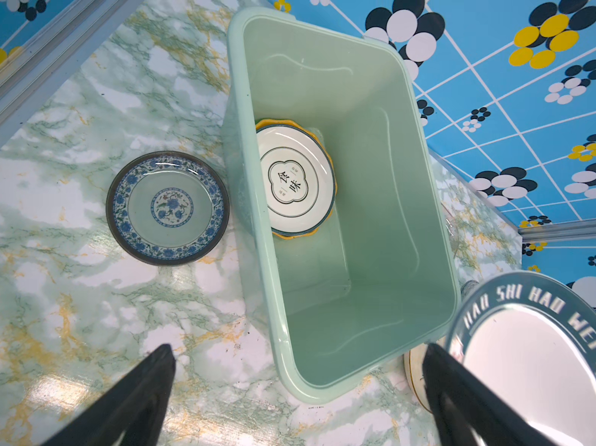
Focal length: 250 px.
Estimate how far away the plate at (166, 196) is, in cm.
33.2
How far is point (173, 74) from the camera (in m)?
0.402
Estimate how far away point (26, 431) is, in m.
0.268
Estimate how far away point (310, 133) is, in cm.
46.2
